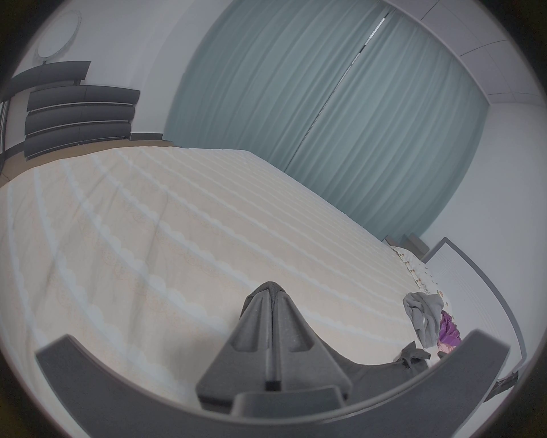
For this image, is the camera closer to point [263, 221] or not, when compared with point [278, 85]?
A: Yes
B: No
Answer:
A
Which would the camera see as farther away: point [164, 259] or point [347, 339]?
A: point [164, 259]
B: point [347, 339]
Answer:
B
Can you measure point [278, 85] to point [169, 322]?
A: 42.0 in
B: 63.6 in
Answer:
B
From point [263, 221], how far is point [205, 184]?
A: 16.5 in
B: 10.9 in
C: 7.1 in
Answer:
C
